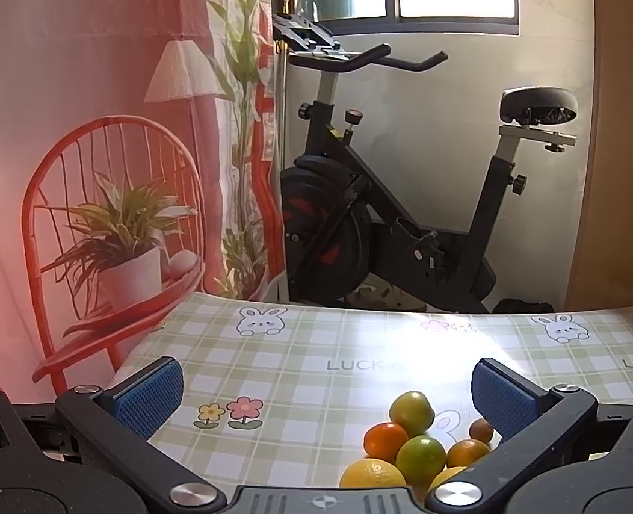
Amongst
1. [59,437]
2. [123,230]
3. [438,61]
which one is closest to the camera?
[59,437]

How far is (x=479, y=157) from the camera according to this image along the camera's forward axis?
138.6 centimetres

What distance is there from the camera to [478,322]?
63.1 centimetres

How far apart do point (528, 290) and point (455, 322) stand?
102.3 centimetres

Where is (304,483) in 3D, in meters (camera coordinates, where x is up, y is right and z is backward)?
(-0.214, -0.012, -0.389)

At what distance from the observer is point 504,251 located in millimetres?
1495

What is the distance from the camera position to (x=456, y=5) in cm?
134.8

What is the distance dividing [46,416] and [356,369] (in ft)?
1.600

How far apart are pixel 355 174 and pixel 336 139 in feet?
0.403

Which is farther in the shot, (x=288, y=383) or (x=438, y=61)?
(x=438, y=61)

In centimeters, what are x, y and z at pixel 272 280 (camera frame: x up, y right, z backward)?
(-7.4, -13.5, -139.4)

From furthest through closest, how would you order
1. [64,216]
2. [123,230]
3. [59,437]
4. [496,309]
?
[496,309] > [123,230] > [64,216] > [59,437]

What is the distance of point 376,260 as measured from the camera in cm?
142.1

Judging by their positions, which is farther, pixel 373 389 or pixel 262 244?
pixel 262 244

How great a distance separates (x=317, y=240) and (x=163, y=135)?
29.65 inches

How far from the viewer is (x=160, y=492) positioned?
61 millimetres

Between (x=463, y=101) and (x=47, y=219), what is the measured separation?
1.231m

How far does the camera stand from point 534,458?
68mm

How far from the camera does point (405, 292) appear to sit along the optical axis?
1.490 metres

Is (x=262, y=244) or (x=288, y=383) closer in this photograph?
(x=288, y=383)

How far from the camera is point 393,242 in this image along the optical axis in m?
1.319

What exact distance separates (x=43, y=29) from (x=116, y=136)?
8.94 inches

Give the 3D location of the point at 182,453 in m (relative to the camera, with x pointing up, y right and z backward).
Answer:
(-0.203, -0.139, -0.422)
